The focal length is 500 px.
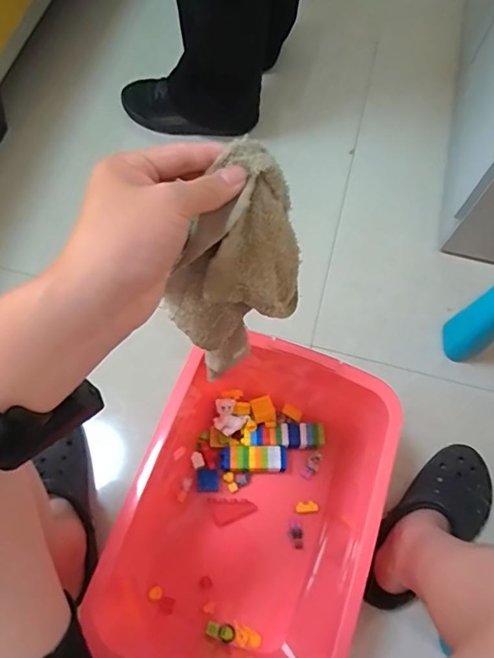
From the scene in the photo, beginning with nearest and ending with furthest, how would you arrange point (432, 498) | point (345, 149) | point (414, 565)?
point (414, 565), point (432, 498), point (345, 149)

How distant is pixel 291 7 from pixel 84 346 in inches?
37.53

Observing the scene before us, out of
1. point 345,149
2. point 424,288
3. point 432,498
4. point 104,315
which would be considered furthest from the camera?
point 345,149

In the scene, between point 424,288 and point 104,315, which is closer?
point 104,315

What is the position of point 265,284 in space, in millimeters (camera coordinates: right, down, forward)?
(13, -32, 356)

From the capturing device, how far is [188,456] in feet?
2.433

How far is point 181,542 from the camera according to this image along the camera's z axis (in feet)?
2.415

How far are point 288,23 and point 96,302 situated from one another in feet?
3.171

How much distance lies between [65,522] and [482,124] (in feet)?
3.024

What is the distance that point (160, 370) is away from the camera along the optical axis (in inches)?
31.19

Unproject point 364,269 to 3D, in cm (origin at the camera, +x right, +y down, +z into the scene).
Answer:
(22.3, -11.4, 94.6)

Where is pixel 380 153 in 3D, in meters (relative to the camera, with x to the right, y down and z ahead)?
(0.279, -0.366, 1.035)

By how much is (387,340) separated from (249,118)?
0.520m

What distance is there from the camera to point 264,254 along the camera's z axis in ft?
1.120

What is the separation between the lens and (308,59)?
1376 millimetres

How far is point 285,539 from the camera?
2.419 ft

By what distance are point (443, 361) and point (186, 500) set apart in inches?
19.67

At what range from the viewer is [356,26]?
1361 mm

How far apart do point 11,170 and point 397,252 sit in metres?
0.802

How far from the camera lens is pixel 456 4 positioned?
1.234 metres

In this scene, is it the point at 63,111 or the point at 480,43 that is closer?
the point at 480,43

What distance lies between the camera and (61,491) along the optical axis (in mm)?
674
